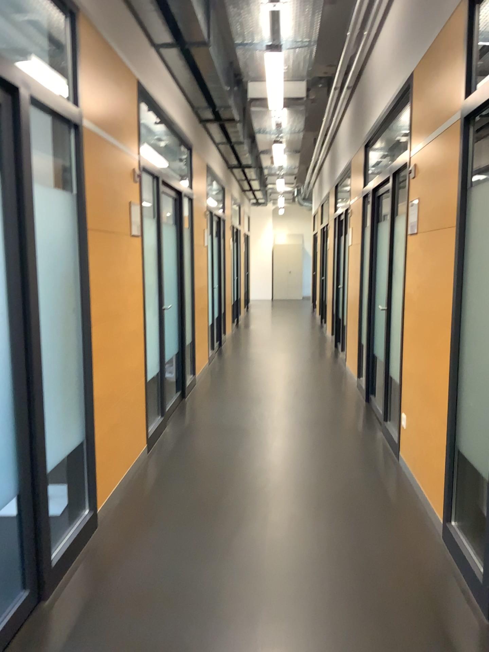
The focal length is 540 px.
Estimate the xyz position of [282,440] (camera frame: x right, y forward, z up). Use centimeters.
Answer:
(29, 426, -91)

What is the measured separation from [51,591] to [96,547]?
43 centimetres

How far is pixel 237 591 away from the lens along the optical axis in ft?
7.67

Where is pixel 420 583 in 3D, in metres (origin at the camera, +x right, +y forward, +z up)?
(0.77, 2.39, -1.14)

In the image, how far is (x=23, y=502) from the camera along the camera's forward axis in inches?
84.8

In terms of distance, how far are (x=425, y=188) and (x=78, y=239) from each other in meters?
1.90

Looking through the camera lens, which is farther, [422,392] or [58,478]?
[422,392]

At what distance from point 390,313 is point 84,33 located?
270 centimetres

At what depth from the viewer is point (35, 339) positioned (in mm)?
2158

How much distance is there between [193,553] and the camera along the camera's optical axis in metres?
2.65

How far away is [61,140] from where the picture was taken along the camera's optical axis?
2.49 metres

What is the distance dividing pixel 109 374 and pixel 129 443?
2.30 feet

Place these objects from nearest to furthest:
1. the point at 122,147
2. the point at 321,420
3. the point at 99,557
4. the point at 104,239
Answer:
the point at 99,557
the point at 104,239
the point at 122,147
the point at 321,420

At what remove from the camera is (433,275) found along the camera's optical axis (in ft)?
9.43

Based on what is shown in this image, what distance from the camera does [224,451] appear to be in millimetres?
4055

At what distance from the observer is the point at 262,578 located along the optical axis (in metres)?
2.43

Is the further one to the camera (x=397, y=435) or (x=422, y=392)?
(x=397, y=435)

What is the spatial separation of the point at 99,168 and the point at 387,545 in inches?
96.9

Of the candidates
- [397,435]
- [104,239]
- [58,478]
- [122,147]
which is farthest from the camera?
[397,435]

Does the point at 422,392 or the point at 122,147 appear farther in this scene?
the point at 122,147

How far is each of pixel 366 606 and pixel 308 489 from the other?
1.15 meters

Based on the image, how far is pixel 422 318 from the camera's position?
10.2ft

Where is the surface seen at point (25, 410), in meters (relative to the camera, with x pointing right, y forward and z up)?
(-0.87, 2.14, -0.34)
